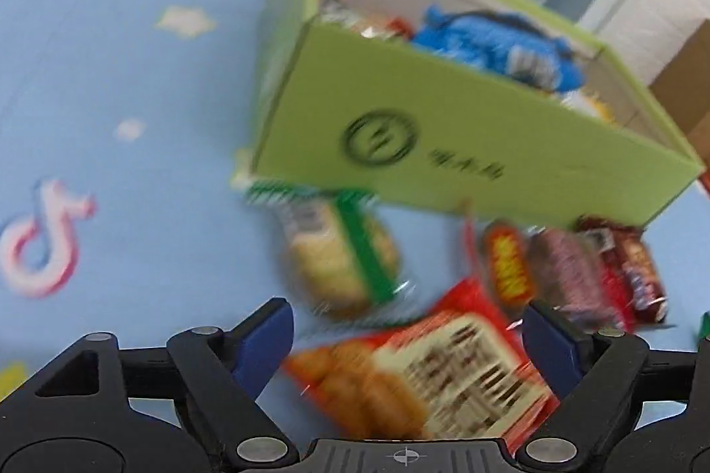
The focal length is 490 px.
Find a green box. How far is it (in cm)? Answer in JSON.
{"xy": [468, 149], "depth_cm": 24.3}
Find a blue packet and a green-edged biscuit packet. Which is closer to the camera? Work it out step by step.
Blue packet: at (501, 43), depth ~ 26.4 cm
Green-edged biscuit packet: at (343, 254), depth ~ 20.1 cm
Comparison: 20.1 < 26.4
Closer: green-edged biscuit packet
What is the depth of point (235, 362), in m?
0.099
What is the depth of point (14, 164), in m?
0.161
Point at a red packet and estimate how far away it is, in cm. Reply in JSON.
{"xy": [435, 385], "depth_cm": 16.6}
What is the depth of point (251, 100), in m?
0.266
